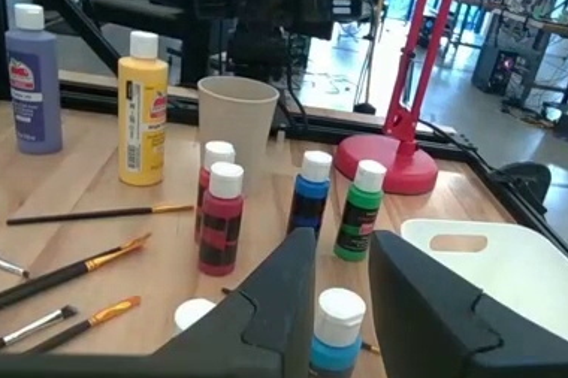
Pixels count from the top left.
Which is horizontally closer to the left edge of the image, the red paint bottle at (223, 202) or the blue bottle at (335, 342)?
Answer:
the red paint bottle
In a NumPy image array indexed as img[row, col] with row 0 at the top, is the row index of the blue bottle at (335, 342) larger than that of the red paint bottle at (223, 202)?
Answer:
yes
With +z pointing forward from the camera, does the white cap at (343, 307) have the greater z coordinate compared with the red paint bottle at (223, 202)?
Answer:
no
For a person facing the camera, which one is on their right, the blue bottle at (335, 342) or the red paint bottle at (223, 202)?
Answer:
the red paint bottle
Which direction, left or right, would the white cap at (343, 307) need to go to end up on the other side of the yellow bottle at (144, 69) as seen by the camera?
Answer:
left
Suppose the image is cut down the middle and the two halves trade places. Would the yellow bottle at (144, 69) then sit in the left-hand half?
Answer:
no
